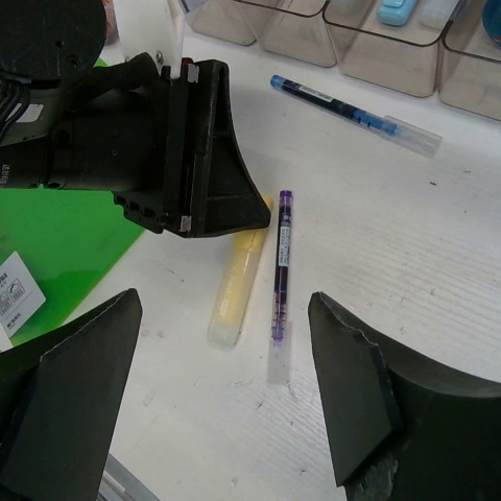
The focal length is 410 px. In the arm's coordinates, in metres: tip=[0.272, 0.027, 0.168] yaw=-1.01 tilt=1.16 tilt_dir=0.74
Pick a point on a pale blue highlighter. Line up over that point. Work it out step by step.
Pale blue highlighter: pixel (388, 16)
Where the gripper would land: (314, 328)
Gap right in the image ≈ 0.069 m
Gap up in the image ≈ 0.222 m
Image right, in the arm's axes = (cos(yaw), sin(yaw)) = (cos(-1.01), sin(-1.01)) = (0.532, -0.847)
Image up, in the arm's axes = (-sin(yaw), cos(yaw)) = (0.847, 0.532)
Move = gap right · image right + gap up · image up = 0.069 · (0.532, -0.847) + 0.222 · (0.847, 0.532) = (0.225, 0.060) m
New position = tip + move = (0.272, 0.027) + (0.225, 0.060) = (0.497, 0.087) m
Length of the move = √(0.225² + 0.060²) = 0.233 m
Lined up before the move (within 0.02 m)? 0.233 ≥ 0.02, so no
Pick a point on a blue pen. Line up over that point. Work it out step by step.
Blue pen: pixel (400, 133)
Where the gripper would land: (314, 328)
Gap right in the image ≈ 0.069 m
Gap up in the image ≈ 0.135 m
Image right, in the arm's axes = (cos(yaw), sin(yaw)) = (cos(-1.01), sin(-1.01)) = (0.532, -0.847)
Image up, in the arm's axes = (-sin(yaw), cos(yaw)) = (0.847, 0.532)
Move = gap right · image right + gap up · image up = 0.069 · (0.532, -0.847) + 0.135 · (0.847, 0.532) = (0.151, 0.013) m
New position = tip + move = (0.272, 0.027) + (0.151, 0.013) = (0.423, 0.040) m
Length of the move = √(0.151² + 0.013²) = 0.152 m
Lined up before the move (within 0.02 m)? 0.152 ≥ 0.02, so no
